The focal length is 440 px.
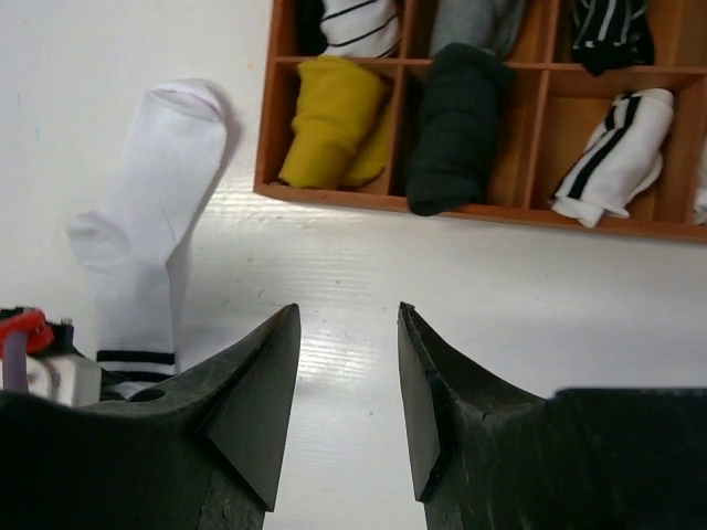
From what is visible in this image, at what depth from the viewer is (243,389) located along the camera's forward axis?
85 mm

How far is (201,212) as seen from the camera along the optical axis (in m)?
0.348

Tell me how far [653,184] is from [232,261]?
29.9cm

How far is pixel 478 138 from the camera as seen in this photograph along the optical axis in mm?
253

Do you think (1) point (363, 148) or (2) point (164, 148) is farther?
(2) point (164, 148)

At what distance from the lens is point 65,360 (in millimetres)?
199

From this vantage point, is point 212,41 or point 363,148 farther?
point 212,41

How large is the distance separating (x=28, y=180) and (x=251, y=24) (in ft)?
0.804

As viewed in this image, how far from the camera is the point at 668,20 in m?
0.267

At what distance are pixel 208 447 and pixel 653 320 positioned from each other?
0.304 m

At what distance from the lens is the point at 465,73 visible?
0.801ft

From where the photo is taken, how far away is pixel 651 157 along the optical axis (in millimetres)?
244

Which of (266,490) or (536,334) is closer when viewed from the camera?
(266,490)

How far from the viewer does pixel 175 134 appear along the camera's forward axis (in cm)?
34.5

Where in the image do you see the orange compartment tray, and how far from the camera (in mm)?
[464,211], 256 mm

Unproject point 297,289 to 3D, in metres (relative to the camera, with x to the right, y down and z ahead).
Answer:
(-0.050, 0.021, 0.333)

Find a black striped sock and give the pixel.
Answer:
(605, 31)

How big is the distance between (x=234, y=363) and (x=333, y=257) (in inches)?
9.20

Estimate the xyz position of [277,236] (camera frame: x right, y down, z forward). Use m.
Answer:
(-0.065, -0.020, 0.335)
